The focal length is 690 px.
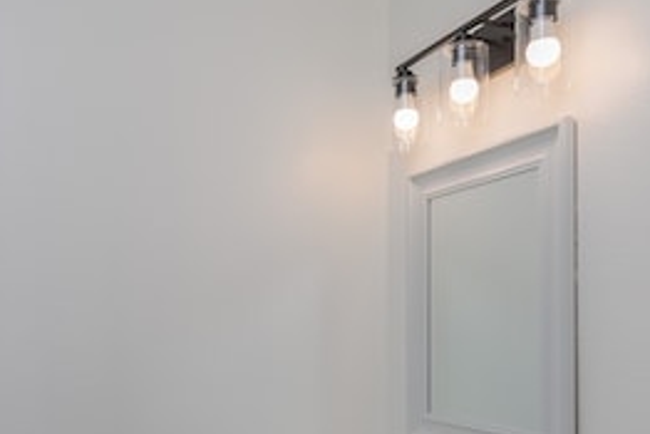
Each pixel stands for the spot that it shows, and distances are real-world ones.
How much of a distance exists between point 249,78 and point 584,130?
2.80 feet

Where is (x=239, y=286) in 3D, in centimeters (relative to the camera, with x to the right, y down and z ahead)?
(-23, 19, 184)

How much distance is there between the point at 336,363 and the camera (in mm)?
1925

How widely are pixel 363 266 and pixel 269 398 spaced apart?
0.46 meters

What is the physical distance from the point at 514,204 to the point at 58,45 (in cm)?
114

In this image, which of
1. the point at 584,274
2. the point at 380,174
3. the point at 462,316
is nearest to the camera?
the point at 584,274

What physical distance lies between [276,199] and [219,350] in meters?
0.44

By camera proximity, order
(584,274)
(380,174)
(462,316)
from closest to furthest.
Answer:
(584,274)
(462,316)
(380,174)

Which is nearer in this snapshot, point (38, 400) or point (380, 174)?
point (38, 400)

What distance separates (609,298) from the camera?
4.60 ft

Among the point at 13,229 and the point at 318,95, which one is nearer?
the point at 13,229

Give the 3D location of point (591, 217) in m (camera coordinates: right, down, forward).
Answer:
(0.49, 0.01, 1.46)

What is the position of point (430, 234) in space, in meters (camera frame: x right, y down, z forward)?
(0.26, 0.06, 1.89)

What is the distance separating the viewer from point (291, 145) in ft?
6.47

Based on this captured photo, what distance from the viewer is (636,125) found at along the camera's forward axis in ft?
4.58

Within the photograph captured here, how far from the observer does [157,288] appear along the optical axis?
5.69ft

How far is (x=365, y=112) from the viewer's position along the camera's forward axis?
82.4 inches

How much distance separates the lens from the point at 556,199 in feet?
4.98

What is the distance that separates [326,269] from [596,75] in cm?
79

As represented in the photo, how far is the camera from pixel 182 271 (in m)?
1.77

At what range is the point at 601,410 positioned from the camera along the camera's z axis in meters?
1.38

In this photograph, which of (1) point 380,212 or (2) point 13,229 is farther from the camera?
(1) point 380,212

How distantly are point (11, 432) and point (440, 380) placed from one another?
1078mm
